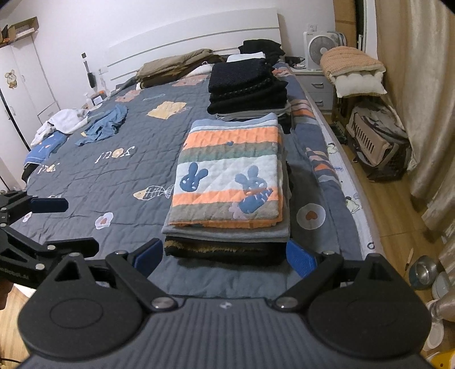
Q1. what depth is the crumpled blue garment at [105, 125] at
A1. The camera is 94.2 centimetres from the crumpled blue garment at [105, 125].

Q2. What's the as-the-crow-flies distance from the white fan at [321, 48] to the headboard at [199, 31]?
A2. Roughly 100.1 centimetres in a straight line.

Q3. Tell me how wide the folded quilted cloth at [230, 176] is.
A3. Something like 18.9 centimetres.

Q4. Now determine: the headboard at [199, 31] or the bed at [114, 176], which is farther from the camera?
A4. Looks like the headboard.

